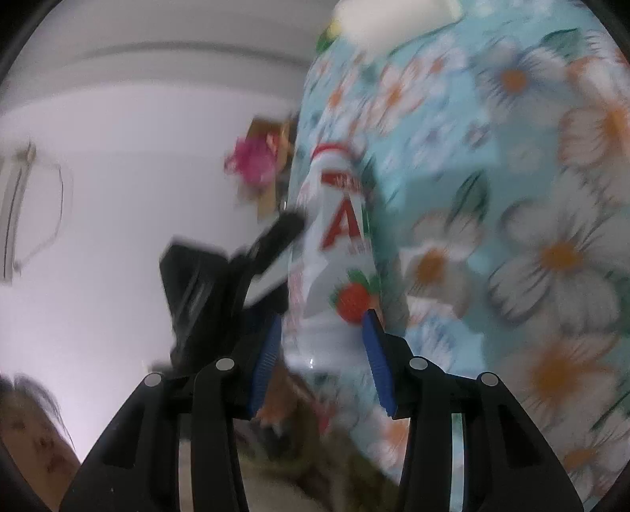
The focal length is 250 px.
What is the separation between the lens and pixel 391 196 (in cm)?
18.6

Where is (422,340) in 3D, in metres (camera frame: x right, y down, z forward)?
(0.072, 0.057, 0.147)

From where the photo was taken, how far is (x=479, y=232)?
0.115m

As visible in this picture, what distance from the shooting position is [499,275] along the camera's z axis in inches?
4.02

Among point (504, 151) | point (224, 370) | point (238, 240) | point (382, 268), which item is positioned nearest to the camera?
point (224, 370)

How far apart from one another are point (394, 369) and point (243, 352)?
0.179 ft

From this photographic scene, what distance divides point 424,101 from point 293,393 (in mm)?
299

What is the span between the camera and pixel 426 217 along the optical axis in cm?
15.3

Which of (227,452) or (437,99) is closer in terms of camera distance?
(227,452)

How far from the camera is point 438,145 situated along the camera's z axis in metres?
0.141

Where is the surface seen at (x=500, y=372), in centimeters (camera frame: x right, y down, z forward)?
(9.9, 6.2, 9.2)

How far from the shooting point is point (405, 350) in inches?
3.45

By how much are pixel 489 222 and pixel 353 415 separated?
0.210 m

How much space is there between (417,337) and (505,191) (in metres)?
0.109

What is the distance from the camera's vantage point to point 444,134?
0.135 meters

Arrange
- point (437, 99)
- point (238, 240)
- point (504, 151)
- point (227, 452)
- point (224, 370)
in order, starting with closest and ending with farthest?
point (227, 452) < point (224, 370) < point (504, 151) < point (437, 99) < point (238, 240)

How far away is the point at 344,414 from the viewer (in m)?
0.221

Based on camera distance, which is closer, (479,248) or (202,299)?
(479,248)

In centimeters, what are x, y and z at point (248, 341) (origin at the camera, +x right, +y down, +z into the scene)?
(-2.6, 3.3, 9.0)

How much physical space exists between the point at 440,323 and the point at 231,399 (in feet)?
0.418

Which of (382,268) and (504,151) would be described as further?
(382,268)

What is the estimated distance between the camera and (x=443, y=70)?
0.125m

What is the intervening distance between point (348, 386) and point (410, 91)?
277 mm
